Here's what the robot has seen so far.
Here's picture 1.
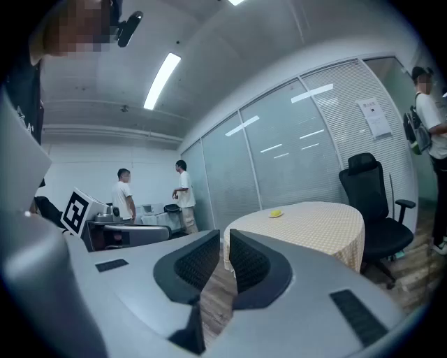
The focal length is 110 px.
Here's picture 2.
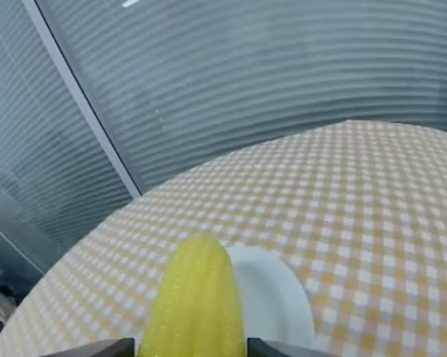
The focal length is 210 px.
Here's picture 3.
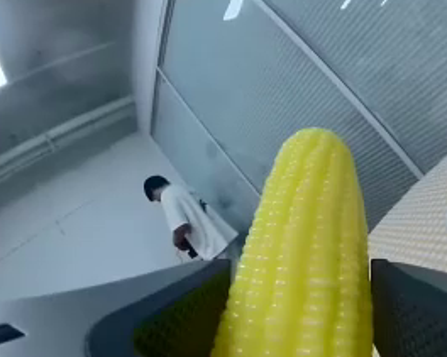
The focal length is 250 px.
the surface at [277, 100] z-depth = 1.20 metres
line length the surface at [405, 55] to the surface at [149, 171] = 2.65 metres
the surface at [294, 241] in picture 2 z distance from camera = 0.19 metres
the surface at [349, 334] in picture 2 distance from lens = 0.10 metres
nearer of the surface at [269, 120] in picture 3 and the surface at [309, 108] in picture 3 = the surface at [309, 108] in picture 3
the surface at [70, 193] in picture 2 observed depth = 0.63 metres
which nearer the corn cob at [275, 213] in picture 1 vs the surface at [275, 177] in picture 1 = the corn cob at [275, 213] in picture 1
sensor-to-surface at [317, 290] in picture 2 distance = 0.14 metres
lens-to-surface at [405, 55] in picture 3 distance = 0.62 metres
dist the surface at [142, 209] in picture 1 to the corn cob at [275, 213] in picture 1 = 2.52 metres
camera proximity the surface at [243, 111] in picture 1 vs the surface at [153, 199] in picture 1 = the surface at [243, 111] in picture 1
